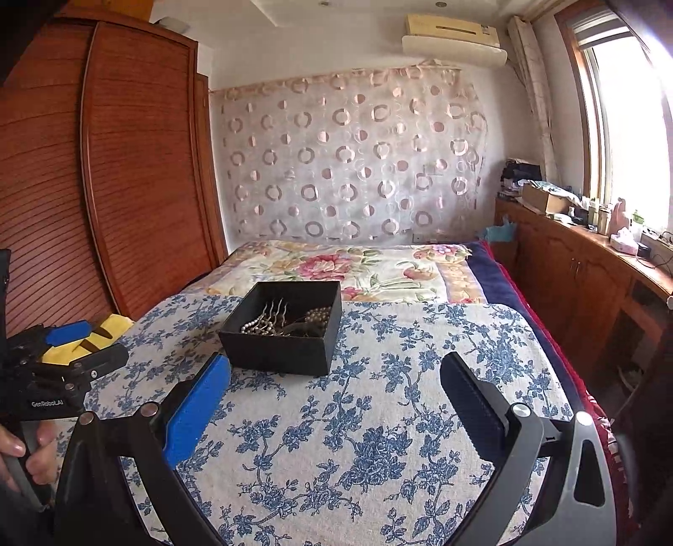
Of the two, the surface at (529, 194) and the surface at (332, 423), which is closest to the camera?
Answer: surface at (332, 423)
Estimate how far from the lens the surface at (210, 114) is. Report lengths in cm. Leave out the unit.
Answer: 185.0
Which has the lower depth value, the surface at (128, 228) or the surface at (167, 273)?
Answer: surface at (128, 228)
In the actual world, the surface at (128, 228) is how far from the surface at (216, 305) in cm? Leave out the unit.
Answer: 75.4
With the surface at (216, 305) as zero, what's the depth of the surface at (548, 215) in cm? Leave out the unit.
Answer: 71.4
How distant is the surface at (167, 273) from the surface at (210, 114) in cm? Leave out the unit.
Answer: 178.8
